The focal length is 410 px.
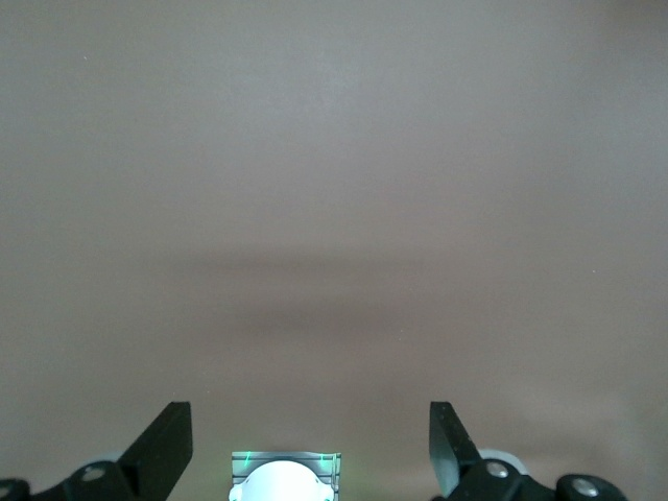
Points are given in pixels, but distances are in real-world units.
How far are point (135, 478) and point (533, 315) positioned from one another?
0.702 meters

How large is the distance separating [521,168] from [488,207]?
0.250 ft

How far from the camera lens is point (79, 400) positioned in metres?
0.672

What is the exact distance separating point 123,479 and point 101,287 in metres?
0.614

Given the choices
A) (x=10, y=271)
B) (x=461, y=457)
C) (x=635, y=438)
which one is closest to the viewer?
(x=461, y=457)

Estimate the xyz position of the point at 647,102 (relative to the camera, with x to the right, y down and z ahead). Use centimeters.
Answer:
(47.7, -23.4, 61.7)

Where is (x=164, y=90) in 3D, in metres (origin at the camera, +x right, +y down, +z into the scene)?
(-0.245, -0.233, 0.568)

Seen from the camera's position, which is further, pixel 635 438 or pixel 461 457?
pixel 635 438

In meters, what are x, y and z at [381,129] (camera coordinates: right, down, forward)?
(0.066, -0.186, 0.601)

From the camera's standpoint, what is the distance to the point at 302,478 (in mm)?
699

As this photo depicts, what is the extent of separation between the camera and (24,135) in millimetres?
570

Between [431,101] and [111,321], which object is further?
[111,321]

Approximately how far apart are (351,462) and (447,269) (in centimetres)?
39.6

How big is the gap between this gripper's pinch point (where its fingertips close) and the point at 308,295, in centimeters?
49.3

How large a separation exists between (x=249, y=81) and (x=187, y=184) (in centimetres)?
17.5

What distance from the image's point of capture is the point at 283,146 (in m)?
0.597

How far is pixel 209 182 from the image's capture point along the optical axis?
1.977 feet

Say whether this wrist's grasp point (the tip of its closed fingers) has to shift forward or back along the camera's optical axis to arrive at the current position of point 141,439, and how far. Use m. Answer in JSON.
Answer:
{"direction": "back", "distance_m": 0.043}

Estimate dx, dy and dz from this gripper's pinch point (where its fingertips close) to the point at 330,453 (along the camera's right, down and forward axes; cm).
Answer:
(-0.2, 29.8, 56.6)

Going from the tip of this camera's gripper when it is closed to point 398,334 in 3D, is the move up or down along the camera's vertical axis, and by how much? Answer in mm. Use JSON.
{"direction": "down", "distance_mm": 72}

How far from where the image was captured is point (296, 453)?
725mm

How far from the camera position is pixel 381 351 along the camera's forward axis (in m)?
0.688

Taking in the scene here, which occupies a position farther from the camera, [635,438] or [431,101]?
[635,438]

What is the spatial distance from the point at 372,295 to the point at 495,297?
209mm

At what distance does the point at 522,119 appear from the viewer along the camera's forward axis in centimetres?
61.1

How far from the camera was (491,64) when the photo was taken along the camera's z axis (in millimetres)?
588

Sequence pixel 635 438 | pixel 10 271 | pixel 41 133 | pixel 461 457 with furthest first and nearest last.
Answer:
pixel 635 438
pixel 10 271
pixel 41 133
pixel 461 457
